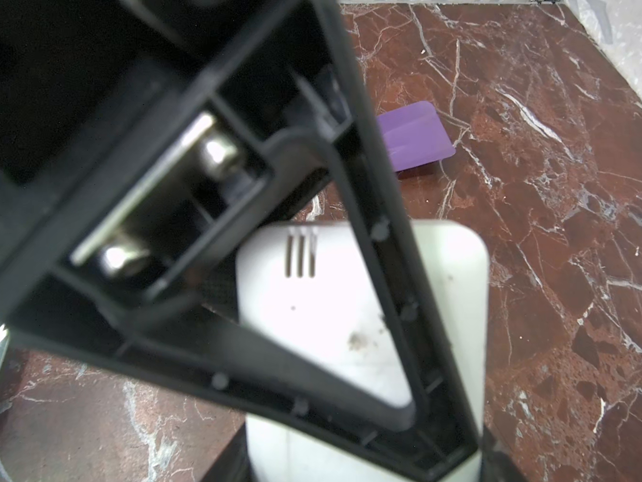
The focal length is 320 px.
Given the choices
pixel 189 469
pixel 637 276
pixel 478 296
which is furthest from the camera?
pixel 637 276

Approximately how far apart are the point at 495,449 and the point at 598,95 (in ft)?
1.685

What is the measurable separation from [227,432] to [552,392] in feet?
0.800

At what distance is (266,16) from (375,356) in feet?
0.179

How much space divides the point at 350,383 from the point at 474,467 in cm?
3.7

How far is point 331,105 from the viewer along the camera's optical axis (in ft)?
0.159

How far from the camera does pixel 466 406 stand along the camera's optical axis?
58mm

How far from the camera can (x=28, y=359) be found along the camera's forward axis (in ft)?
0.789

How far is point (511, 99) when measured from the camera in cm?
37.8

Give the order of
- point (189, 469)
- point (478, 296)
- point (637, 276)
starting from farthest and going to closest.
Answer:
point (637, 276), point (189, 469), point (478, 296)

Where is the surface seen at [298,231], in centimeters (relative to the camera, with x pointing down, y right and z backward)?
(-0.2, -0.4, -6.8)

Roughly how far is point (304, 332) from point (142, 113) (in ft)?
0.141

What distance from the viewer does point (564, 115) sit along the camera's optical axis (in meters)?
0.371

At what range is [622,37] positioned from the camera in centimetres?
43.9

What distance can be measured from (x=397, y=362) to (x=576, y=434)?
26.6 cm

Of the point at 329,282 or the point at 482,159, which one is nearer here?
the point at 329,282

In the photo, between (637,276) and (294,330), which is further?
(637,276)

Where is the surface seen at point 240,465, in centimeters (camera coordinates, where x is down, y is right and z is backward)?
(4.7, -1.7, -7.5)

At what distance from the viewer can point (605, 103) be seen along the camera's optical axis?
1.266 ft

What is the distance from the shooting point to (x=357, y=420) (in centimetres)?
6.0

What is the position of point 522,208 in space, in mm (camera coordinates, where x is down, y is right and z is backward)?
(-31, 207, -308)

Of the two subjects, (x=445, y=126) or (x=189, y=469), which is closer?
(x=189, y=469)

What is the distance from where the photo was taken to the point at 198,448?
21.9 centimetres
